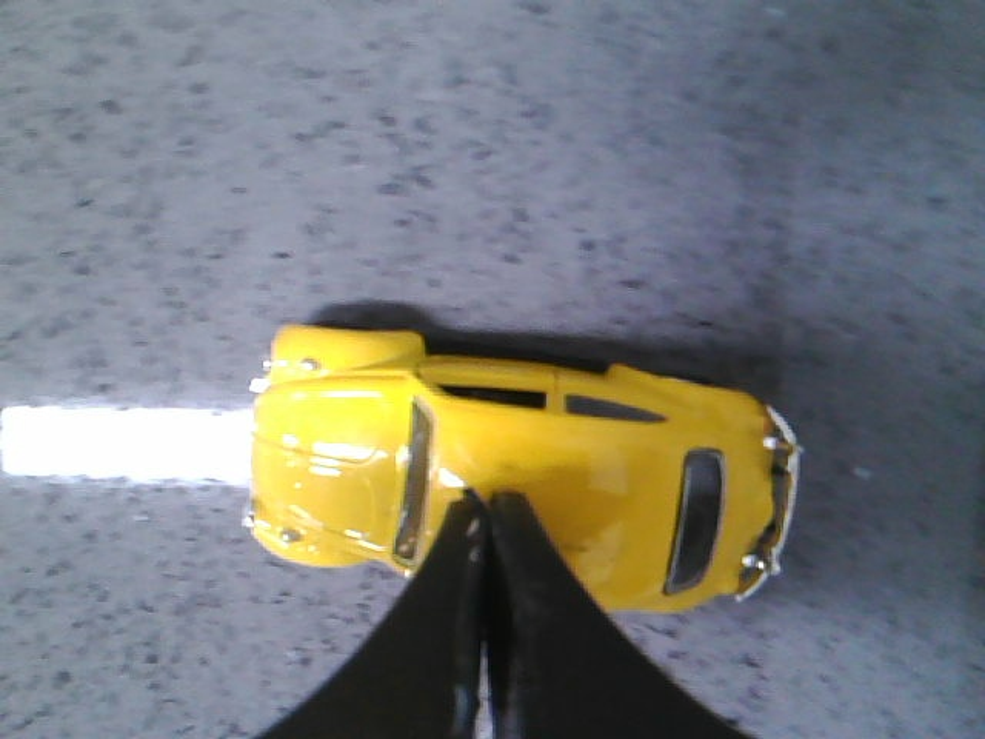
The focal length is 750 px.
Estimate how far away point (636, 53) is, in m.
0.148
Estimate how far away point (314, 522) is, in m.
0.131
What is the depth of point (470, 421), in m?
0.123
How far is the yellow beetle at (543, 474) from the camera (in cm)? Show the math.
Actual size ~ 9.7 cm
Opposite edges: (254, 432), (791, 511)
Size in the image = sqrt((791 - 254)**2 + (511 - 432)**2) = 543 px
Distance = focal length * actual size / size in the image = 750 * 9.7 / 543 = 13.4 cm
